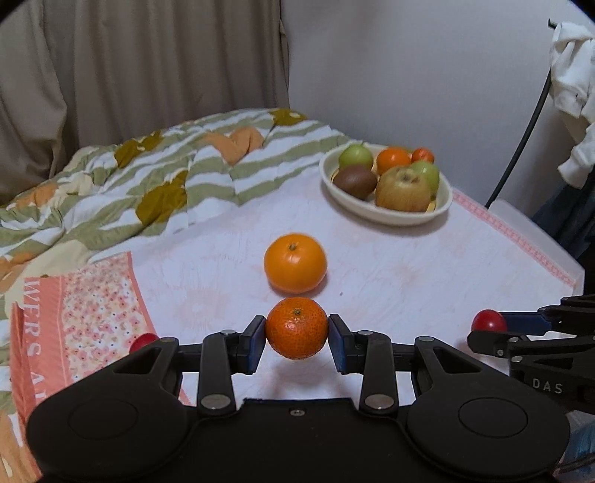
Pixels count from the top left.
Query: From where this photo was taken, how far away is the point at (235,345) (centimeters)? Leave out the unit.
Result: 11.1
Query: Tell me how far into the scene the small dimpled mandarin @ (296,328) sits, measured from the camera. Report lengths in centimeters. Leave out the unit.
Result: 13.6
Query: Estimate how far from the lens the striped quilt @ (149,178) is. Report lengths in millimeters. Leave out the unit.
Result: 741
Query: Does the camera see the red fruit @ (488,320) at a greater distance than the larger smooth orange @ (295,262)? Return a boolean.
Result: False
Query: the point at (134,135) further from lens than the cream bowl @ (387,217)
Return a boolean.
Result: True
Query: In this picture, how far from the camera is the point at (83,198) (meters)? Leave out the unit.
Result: 0.627
